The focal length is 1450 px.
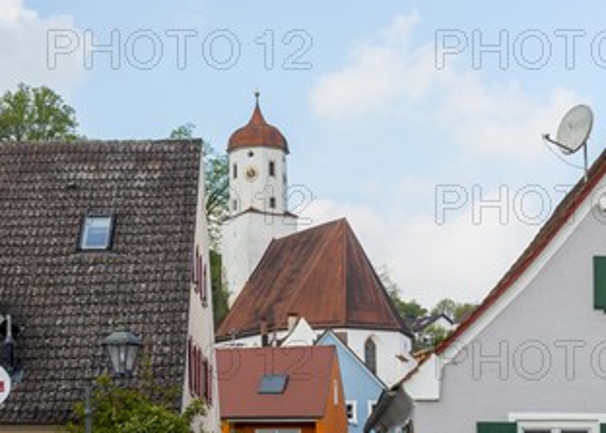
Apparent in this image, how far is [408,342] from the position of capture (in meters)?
77.7

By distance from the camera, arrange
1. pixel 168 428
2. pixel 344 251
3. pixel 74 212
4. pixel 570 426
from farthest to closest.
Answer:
pixel 344 251, pixel 74 212, pixel 168 428, pixel 570 426

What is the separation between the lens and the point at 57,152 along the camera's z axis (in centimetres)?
3085

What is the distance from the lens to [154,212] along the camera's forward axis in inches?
1129

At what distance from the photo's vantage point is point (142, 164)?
30032 mm

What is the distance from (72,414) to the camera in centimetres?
2506

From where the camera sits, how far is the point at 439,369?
2006 centimetres

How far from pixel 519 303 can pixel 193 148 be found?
38.1 ft

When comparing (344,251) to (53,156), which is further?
(344,251)

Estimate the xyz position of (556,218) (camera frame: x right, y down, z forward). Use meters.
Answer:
(3.85, 0.04, 22.27)

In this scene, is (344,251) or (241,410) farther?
(344,251)

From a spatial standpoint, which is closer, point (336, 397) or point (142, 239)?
point (142, 239)

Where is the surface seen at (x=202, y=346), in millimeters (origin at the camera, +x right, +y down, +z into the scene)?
(-2203, 2867, 31815)

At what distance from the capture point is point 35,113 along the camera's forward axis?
58.6 metres

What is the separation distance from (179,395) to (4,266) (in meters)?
5.27

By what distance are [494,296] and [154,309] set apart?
845cm

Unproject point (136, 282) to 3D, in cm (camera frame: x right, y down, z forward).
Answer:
(-313, 124, 2722)

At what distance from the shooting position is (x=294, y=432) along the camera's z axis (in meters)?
50.2

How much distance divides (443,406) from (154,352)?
7490 millimetres

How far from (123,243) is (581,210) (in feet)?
35.6

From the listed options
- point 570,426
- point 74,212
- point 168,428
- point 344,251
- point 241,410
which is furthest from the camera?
point 344,251

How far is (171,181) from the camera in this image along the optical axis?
29385mm

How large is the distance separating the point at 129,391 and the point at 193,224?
4.53 metres
